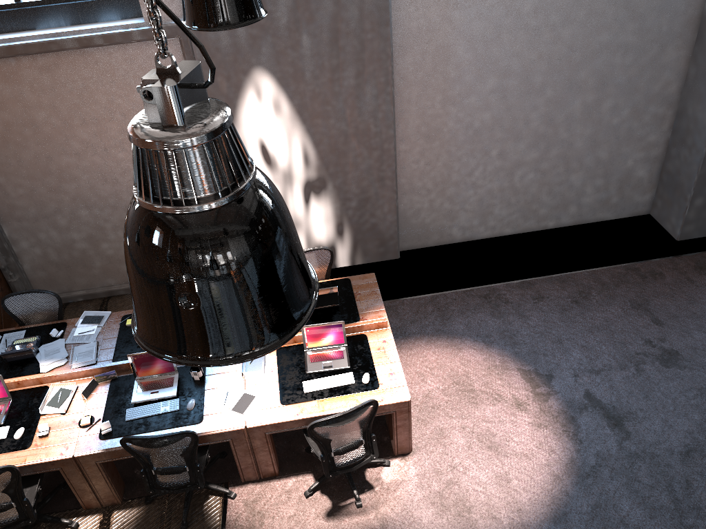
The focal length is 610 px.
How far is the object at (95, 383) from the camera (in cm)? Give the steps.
Endpoints: (81, 394), (114, 370)
Physical size ~ 35.7 cm
Size in pixels = sqrt((114 - 81)**2 + (394 - 370)**2) = 41 px
Distance = focal length * physical size / size in pixels = 610 * 35.7 / 41 = 531.1 cm
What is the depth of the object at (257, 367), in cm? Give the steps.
Endpoints: (241, 373), (277, 362)
Physical size ~ 32.9 cm
Size in pixels = sqrt((277 - 241)**2 + (373 - 362)**2) = 38 px
Distance = focal length * physical size / size in pixels = 610 * 32.9 / 38 = 528.1 cm
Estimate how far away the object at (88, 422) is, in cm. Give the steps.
Endpoints: (78, 424), (101, 418)
Physical size ~ 19.3 cm
Size in pixels = sqrt((101 - 78)**2 + (424 - 418)**2) = 24 px
Distance = focal length * physical size / size in pixels = 610 * 19.3 / 24 = 490.5 cm
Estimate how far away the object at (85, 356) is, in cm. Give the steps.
Endpoints: (71, 354), (97, 354)
Physical size ~ 24.2 cm
Size in pixels = 97 - 71 = 26 px
Distance = focal length * physical size / size in pixels = 610 * 24.2 / 26 = 567.8 cm
